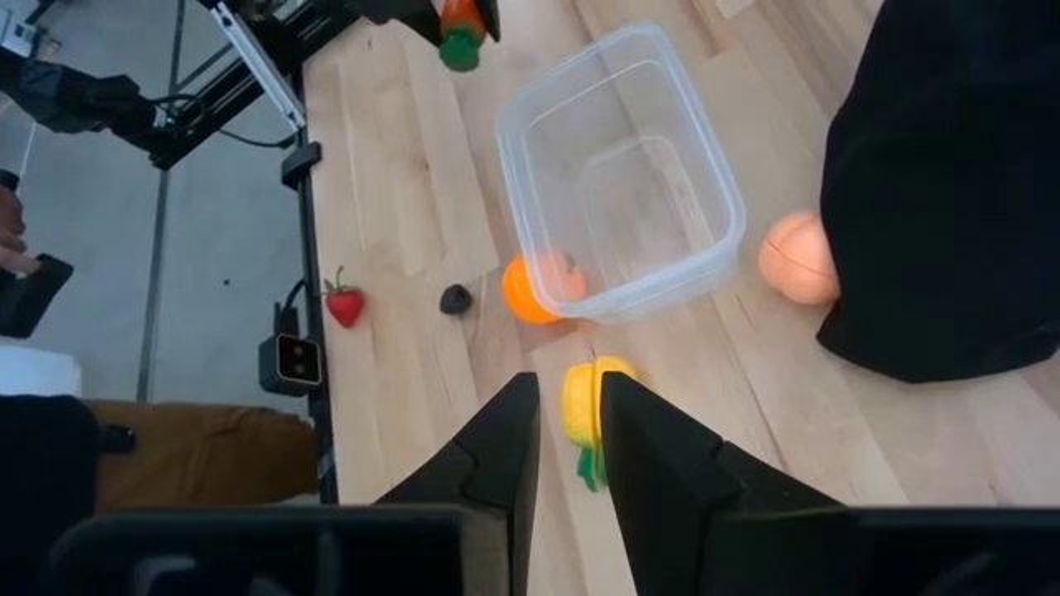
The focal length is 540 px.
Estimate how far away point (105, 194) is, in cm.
299.7
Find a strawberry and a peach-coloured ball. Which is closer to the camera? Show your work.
Strawberry: at (343, 298), depth ≈ 48.3 cm
Peach-coloured ball: at (797, 265), depth ≈ 28.7 cm
Depths: 28.7 < 48.3
Closer: peach-coloured ball
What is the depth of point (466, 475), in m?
0.064
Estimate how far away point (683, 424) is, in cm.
8.0
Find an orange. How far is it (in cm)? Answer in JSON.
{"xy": [560, 272], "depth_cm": 34.6}
